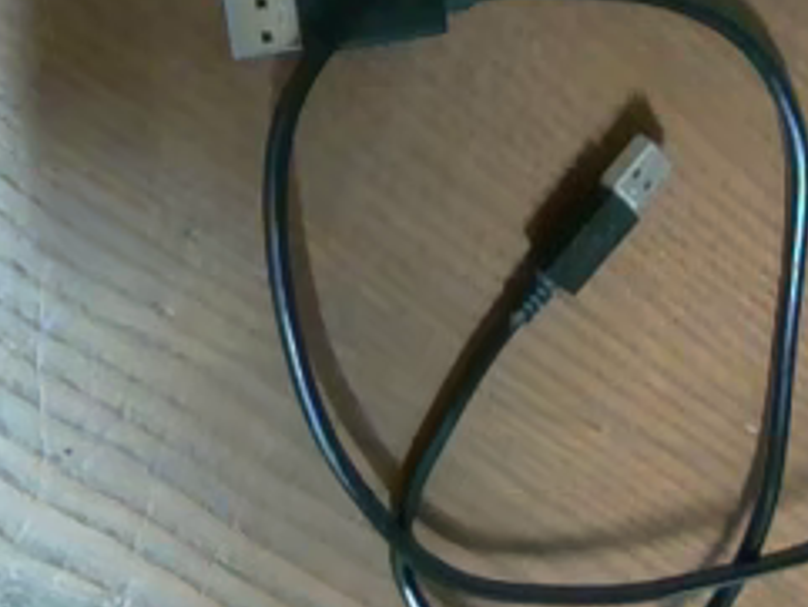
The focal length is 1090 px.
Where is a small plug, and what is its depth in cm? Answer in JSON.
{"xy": [635, 179], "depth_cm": 22.1}
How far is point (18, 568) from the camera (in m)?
0.210
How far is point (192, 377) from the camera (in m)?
0.211
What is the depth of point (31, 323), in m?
0.200
